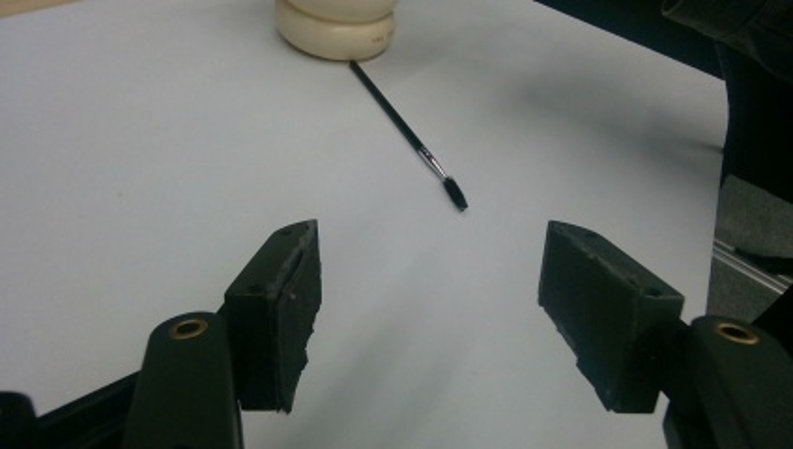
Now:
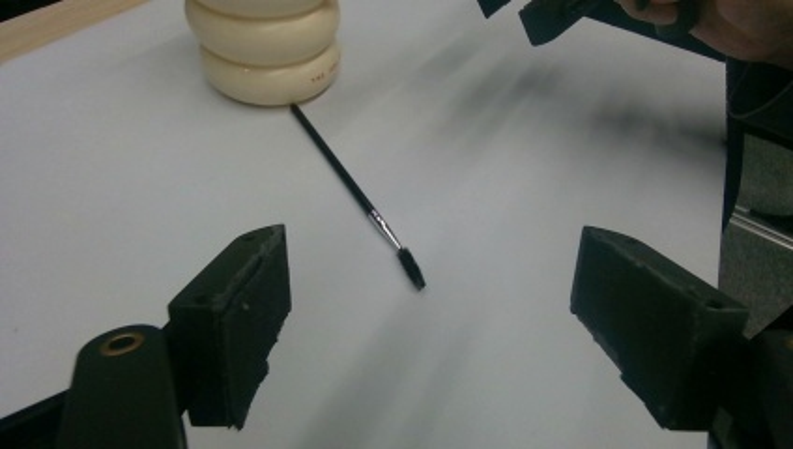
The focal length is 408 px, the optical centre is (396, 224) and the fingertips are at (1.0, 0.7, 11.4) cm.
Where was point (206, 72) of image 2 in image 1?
[277, 20]
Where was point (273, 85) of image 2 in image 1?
[339, 39]
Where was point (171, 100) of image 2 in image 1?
[244, 43]
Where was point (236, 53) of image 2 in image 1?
[309, 4]
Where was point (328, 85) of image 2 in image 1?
[384, 48]
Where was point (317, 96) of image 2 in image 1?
[374, 57]
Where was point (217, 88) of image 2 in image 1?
[284, 41]
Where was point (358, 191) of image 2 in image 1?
[408, 131]
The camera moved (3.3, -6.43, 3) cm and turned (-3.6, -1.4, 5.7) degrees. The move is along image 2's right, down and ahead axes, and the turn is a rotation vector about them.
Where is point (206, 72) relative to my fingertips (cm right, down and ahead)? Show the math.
Same point in image 1: (277, 20)
Lens distortion: small
Without the rotation = (277, 20) rotated by (3.6, 1.4, -5.7) degrees = (263, 2)
Shift in y = 2 - 72 = -70 px
Pixels from centre = 2 - 224 = -222 px
Depth = (focal length * move down - pixels from centre * move ahead) / shift = (408 * (-6.43) - (-222) * 3) / (-70) = (-2623.44 - (-666)) / (-70) = -1957.44 / (-70) = 28.0 cm
Right of the camera ≈ -13.1 cm
Down from the camera ≈ -10.6 cm
From the fingertips = (right, down, depth) - fingertips = (-13.1, -10.6, 28.0) - (1.0, 0.7, 11.4) = (-14.1, -11.3, 16.6) cm
Between the fingers? no
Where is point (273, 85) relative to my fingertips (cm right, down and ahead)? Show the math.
Same point in image 1: (339, 39)
Lens distortion: small
Without the rotation = (339, 39) rotated by (3.6, 1.4, -5.7) degrees = (328, 14)
Shift in y = 14 - 85 = -71 px
Pixels from centre = 14 - 224 = -210 px
Depth = (focal length * move down - pixels from centre * move ahead) / shift = (408 * (-6.43) - (-210) * 3) / (-71) = (-2623.44 - (-630)) / (-71) = -1993.44 / (-71) = 28.1 cm
Right of the camera ≈ -8.5 cm
Down from the camera ≈ -9.7 cm
From the fingertips = (right, down, depth) - fingertips = (-8.5, -9.7, 28.1) - (1.0, 0.7, 11.4) = (-9.5, -10.4, 16.7) cm
Between the fingers? no
